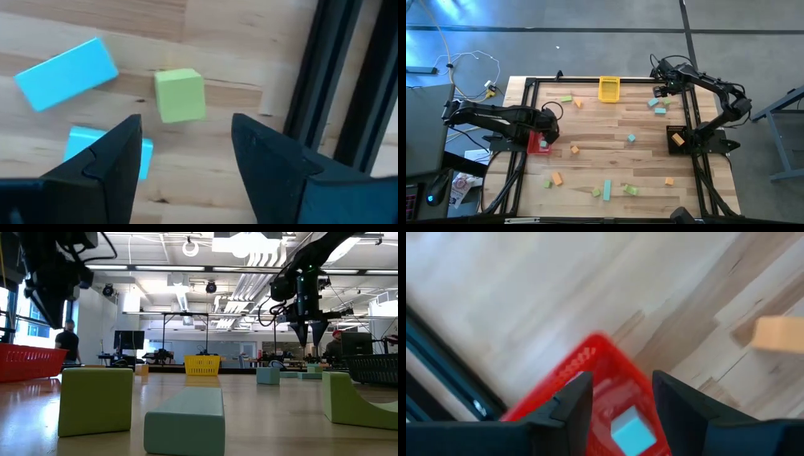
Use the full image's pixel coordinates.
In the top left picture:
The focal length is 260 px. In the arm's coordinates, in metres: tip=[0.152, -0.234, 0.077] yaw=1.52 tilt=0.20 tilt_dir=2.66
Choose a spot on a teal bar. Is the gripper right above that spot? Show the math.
Teal bar: at (65, 73)
Spot straight below the gripper: (174, 91)
Error right in the image ~ -0.072 m
Error up in the image ~ 0.011 m
Image right, in the arm's axes = (cos(yaw), sin(yaw)) = (cos(1.52), sin(1.52)) = (0.051, 0.999)
Image up, in the arm's axes = (-sin(yaw), cos(yaw)) = (-0.999, 0.051)
Move = error right * image right + error up * image up = -0.072 * (0.051, 0.999) + 0.011 * (-0.999, 0.051) = (-0.015, -0.071) m
Goal = tip + move = (0.152, -0.234) + (-0.015, -0.071) = (0.137, -0.305) m
Distance to move = sqrt((-0.015)**2 + (-0.071)**2) = 0.073 m
Lined up (within 0.02 m)? 0.073 >= 0.02, so no
